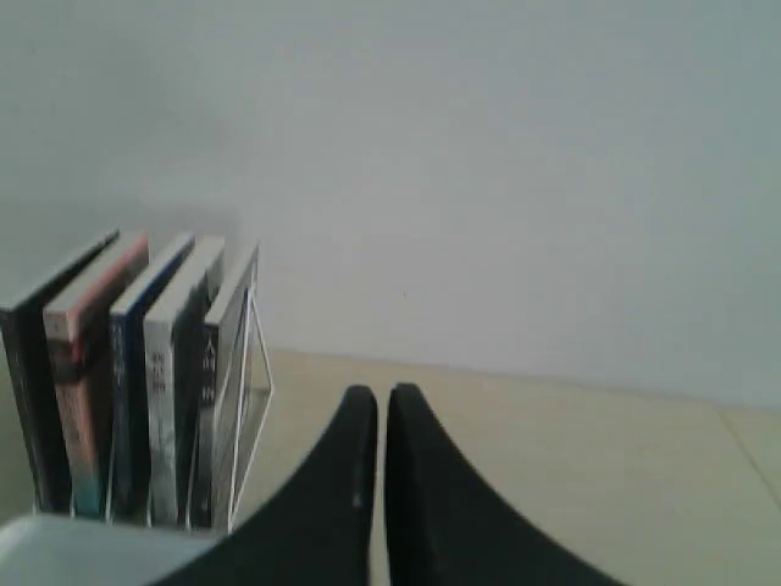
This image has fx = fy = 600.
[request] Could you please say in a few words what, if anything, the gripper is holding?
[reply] Nothing
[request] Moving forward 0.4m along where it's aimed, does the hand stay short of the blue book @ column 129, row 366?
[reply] No
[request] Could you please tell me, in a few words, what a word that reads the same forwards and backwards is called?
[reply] A palindrome
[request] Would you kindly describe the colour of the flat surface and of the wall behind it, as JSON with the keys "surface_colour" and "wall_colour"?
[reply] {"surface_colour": "beige", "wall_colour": "pale grey"}
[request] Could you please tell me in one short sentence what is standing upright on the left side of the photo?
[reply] It is a row of books standing in a wire rack.
